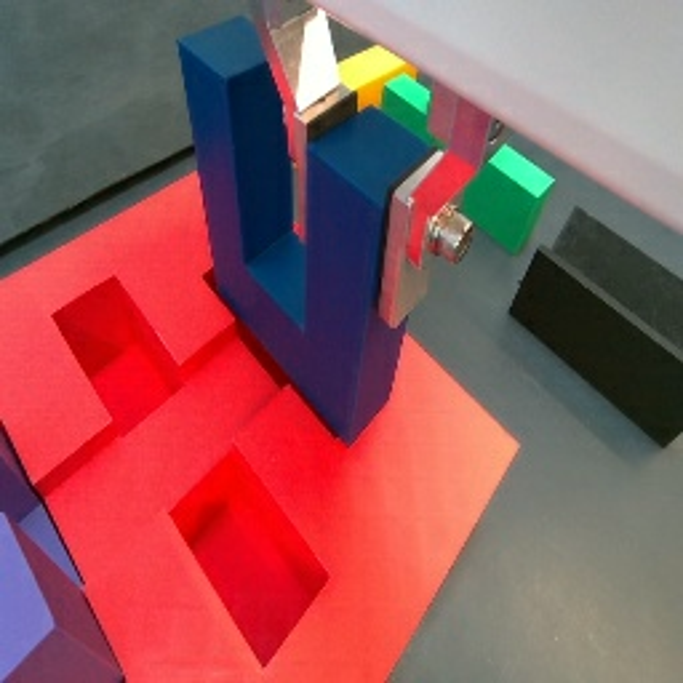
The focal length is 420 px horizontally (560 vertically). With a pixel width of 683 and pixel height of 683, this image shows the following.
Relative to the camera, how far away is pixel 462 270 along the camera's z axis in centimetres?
33.7

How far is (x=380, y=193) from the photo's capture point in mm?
115

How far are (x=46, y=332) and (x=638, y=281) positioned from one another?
0.39m

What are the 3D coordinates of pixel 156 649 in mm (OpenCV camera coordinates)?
(-62, 80, 145)

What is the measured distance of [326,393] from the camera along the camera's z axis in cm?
17.9

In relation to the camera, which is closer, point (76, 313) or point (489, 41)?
point (489, 41)

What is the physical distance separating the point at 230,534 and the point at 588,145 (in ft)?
0.65

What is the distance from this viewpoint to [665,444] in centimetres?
27.0

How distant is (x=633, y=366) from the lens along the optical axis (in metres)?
0.27

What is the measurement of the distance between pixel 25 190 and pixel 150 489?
8.92 inches

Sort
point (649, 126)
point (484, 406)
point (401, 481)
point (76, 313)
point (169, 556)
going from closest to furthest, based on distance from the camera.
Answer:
point (649, 126), point (169, 556), point (401, 481), point (76, 313), point (484, 406)

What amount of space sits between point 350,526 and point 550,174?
376 millimetres

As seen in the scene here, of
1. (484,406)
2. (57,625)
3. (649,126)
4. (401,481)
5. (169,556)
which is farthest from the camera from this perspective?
(484,406)

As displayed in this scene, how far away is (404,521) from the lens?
0.17m

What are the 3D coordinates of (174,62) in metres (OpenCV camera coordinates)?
(-0.137, -0.183, 0.358)

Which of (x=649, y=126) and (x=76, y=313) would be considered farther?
(x=76, y=313)

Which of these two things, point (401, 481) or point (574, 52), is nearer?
point (574, 52)

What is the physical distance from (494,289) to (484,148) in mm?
252

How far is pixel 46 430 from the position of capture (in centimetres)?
17.9

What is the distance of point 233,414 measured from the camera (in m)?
0.20

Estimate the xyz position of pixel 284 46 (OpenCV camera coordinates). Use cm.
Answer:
(-1.4, -6.3, 11.7)

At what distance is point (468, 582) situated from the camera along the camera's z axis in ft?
0.72

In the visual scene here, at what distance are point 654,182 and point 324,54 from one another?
9.6 centimetres
